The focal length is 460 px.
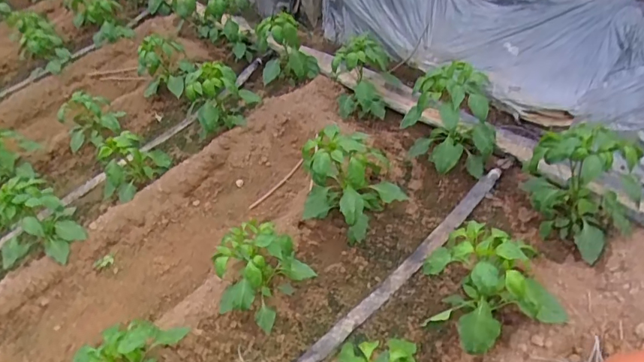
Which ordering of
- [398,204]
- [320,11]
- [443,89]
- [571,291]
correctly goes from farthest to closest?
[320,11], [398,204], [443,89], [571,291]

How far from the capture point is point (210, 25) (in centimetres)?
245.7

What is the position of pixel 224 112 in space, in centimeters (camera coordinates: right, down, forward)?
(-43.1, -30.2, 203.4)

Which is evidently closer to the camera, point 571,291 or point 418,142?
point 571,291

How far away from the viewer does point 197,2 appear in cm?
255.2

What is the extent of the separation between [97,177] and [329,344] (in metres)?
1.319

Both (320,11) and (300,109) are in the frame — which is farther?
(320,11)

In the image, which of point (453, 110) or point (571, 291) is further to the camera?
point (453, 110)

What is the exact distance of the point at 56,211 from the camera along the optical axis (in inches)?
71.89

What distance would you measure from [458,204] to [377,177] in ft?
1.064

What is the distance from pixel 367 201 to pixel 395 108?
20.54 inches

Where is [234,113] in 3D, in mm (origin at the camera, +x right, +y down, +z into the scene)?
(-391, -300, 2064)

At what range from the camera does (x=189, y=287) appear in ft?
5.510

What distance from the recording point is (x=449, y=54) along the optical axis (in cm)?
217.0

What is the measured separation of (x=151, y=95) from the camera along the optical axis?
2342 mm

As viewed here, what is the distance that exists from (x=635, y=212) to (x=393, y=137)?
0.915 meters

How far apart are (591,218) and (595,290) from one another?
28.9cm

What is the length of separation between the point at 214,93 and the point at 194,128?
0.996ft

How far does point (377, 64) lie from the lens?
6.227ft

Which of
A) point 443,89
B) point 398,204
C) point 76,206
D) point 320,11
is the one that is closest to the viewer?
point 443,89

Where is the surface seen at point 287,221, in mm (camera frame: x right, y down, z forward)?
(-132, 152, 1746)

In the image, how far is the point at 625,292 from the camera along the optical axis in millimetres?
1379

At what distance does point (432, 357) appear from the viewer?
4.619 feet
